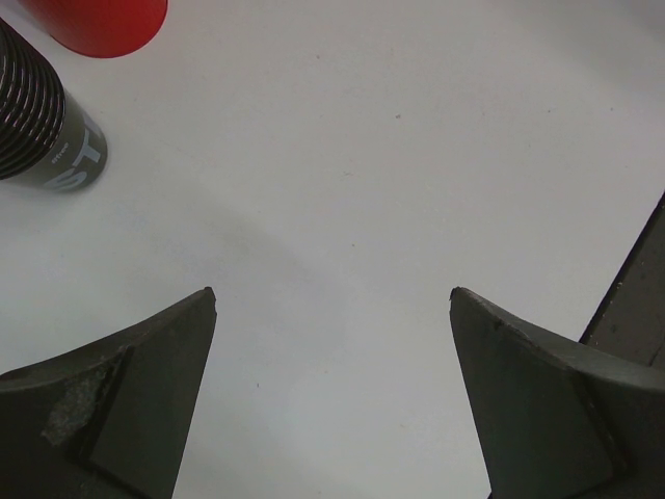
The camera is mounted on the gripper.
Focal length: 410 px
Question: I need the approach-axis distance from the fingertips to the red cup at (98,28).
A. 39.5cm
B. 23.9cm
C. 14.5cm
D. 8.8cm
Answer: B. 23.9cm

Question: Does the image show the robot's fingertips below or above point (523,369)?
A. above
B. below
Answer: A. above

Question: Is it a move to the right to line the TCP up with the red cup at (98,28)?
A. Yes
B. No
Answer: B. No

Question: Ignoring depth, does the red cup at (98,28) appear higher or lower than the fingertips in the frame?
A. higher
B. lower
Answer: A. higher

